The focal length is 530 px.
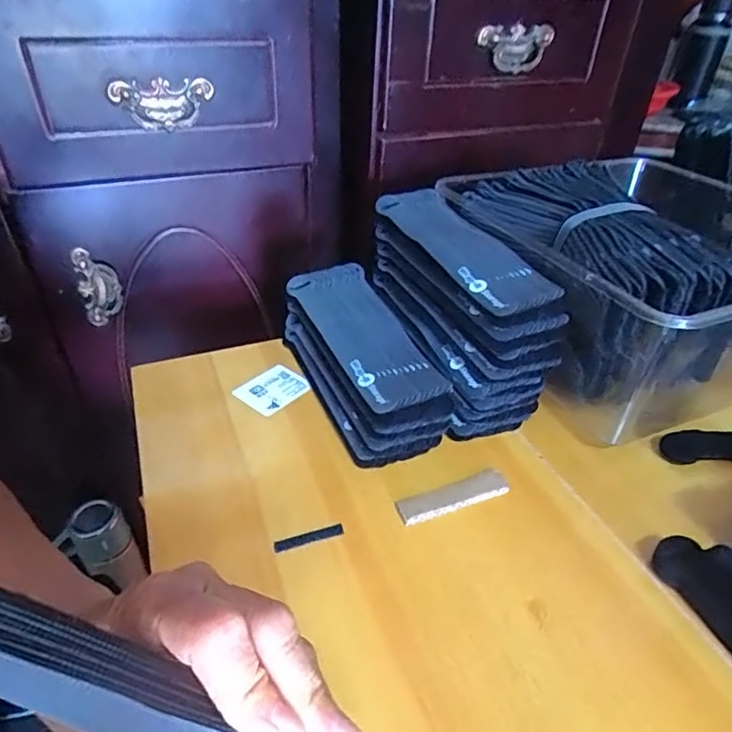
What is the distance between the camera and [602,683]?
0.292 metres

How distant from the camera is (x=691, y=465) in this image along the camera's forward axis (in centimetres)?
42.6

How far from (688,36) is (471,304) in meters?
1.403

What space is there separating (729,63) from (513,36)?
1161 millimetres

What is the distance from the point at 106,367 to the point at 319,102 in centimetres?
37.5

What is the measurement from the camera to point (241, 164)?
0.558m

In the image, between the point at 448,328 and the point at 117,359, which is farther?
the point at 117,359

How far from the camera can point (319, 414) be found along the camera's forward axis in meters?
0.461

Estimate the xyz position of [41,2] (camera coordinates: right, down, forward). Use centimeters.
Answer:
(-25.5, -28.6, 41.4)

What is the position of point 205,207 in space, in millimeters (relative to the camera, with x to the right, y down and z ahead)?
(-174, -171, 571)

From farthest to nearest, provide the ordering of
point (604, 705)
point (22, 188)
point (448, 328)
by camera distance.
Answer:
point (22, 188) > point (448, 328) > point (604, 705)

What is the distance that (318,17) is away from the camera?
494 millimetres

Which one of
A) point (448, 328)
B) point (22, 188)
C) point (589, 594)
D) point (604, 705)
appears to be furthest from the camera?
point (22, 188)

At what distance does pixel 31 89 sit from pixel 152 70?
0.330 feet

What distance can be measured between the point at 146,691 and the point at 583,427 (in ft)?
1.256

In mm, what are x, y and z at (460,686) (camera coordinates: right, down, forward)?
(51, 175, 288)

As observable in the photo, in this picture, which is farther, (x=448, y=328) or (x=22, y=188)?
(x=22, y=188)

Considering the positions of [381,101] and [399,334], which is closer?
[399,334]

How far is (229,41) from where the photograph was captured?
0.478 metres

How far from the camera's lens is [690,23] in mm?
1284

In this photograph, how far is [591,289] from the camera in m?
0.383

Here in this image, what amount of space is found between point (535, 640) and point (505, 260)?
280mm

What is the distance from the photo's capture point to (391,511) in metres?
0.378
